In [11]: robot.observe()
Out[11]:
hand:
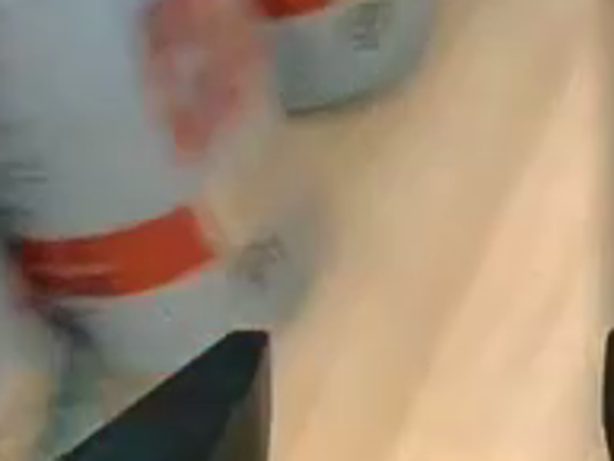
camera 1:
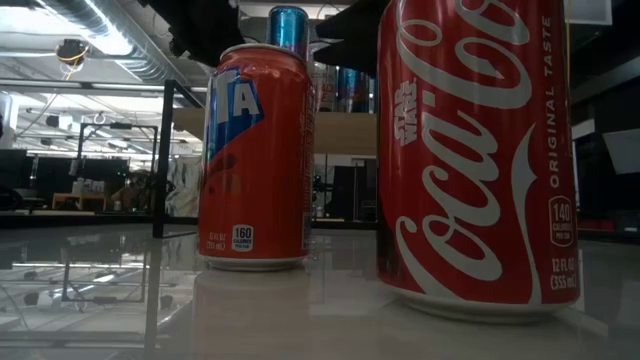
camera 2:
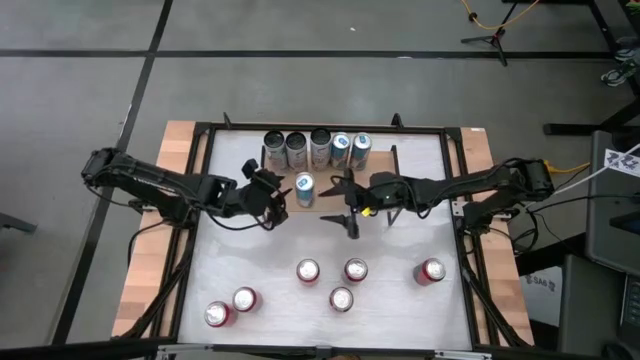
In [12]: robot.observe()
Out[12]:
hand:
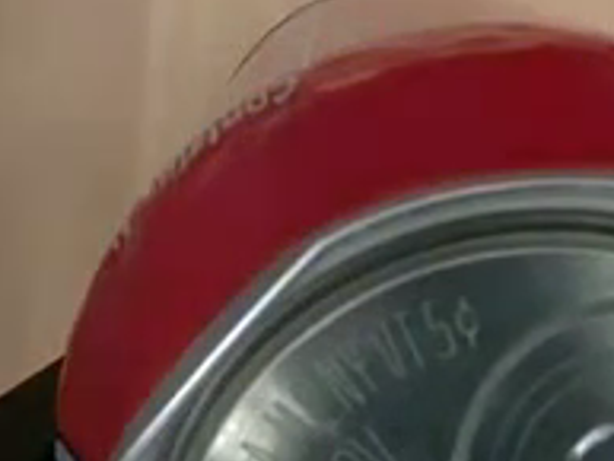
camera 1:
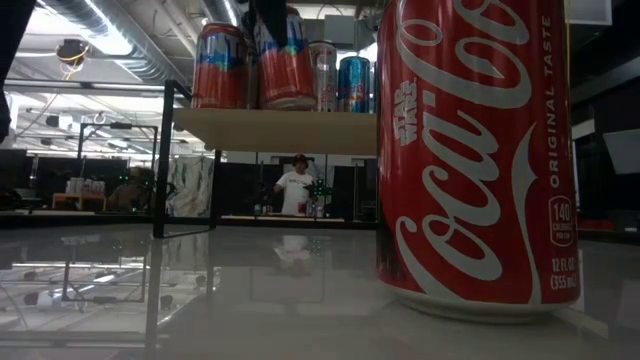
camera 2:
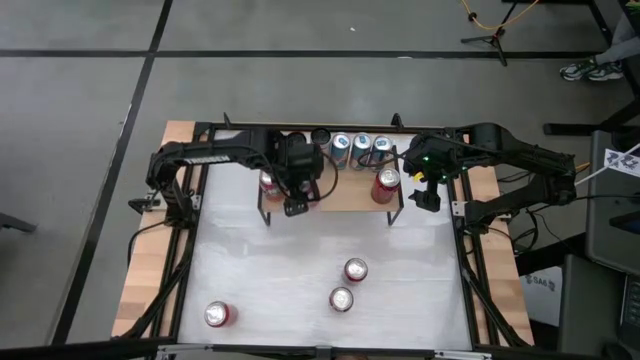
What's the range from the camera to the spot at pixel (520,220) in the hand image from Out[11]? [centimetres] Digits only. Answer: 20
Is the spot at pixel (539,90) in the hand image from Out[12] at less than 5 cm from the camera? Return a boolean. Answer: false
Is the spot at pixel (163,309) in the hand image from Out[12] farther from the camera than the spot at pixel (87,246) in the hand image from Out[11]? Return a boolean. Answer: false
